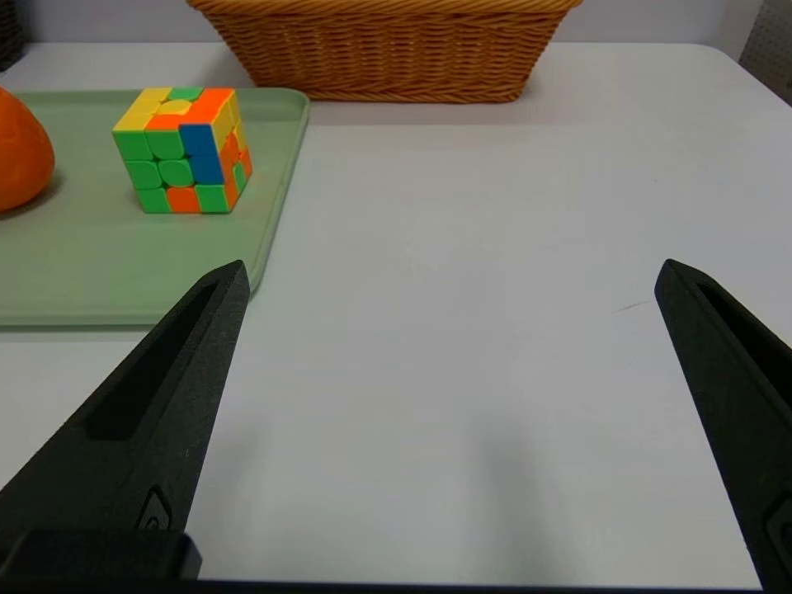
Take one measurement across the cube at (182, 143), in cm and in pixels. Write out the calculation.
True size ≈ 7.5 cm
Opposite edges: (182, 87), (182, 212)
Apparent size = 212 - 87 = 125 px
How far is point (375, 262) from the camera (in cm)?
29.6
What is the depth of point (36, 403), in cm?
22.6
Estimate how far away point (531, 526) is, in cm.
18.8
